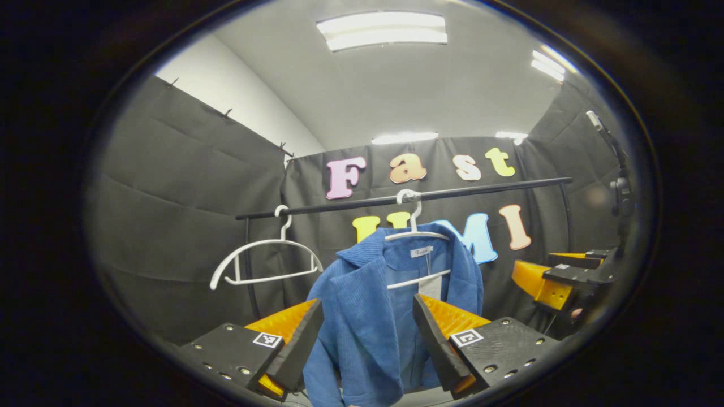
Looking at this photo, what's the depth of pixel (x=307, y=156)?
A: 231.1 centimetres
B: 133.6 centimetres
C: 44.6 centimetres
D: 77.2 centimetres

B

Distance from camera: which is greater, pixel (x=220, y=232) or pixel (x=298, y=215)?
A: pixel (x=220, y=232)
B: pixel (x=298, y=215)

B

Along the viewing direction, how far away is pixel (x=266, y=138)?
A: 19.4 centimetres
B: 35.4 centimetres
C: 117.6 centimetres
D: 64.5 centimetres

C

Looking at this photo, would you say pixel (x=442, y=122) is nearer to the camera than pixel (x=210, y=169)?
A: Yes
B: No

B

